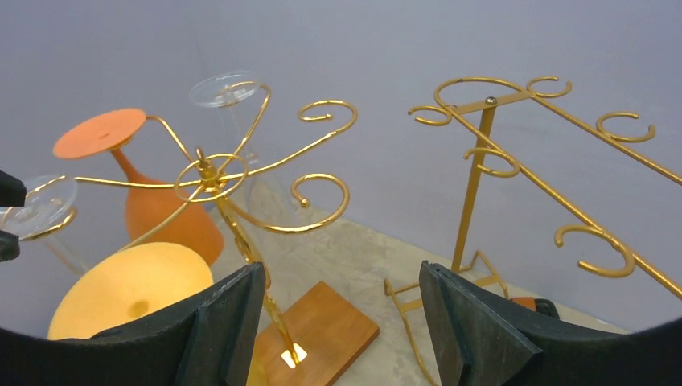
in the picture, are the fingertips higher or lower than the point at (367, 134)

lower

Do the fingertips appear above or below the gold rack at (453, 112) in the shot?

below

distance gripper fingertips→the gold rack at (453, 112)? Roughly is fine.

~0.19 meters

